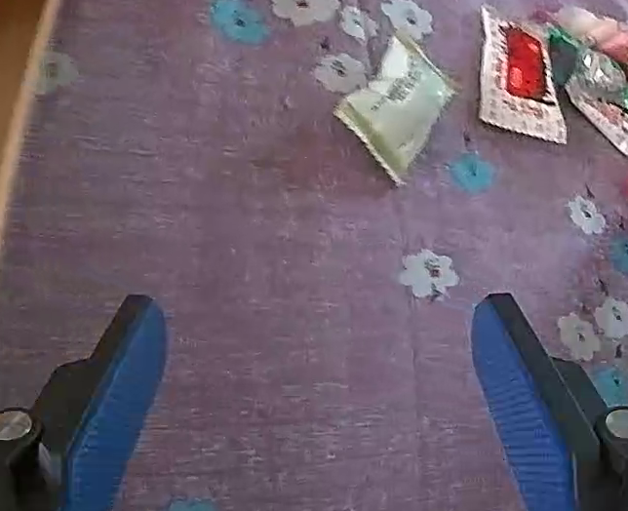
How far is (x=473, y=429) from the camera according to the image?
18.2cm

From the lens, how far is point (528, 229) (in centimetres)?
22.0

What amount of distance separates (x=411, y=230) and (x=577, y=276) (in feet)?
0.249

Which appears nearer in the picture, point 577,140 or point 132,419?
point 132,419

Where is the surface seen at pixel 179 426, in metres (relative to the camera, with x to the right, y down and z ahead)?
(-0.035, 0.046, 0.153)

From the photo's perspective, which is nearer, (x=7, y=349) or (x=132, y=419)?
(x=132, y=419)

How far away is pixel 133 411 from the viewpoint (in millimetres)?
97

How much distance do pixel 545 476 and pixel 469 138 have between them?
16.9cm

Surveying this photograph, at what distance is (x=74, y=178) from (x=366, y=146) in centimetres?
9.9

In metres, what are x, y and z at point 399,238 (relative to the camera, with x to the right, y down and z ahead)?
(0.028, -0.005, 0.198)

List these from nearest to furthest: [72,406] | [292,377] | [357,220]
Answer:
1. [72,406]
2. [292,377]
3. [357,220]

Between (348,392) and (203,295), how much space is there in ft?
0.164

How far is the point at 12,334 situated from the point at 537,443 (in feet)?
0.418

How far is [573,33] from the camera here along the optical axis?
257 millimetres

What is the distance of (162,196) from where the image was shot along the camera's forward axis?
174mm

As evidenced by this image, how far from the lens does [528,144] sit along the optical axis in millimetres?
237

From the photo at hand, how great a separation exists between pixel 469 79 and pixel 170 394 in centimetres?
17.3

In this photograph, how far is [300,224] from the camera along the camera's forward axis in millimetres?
187

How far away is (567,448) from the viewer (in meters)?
0.076

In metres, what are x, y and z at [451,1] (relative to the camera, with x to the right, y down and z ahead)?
(0.064, -0.115, 0.253)

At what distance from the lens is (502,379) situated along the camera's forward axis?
0.101 metres

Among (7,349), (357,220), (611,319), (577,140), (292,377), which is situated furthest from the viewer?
(577,140)

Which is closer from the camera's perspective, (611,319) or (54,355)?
(54,355)
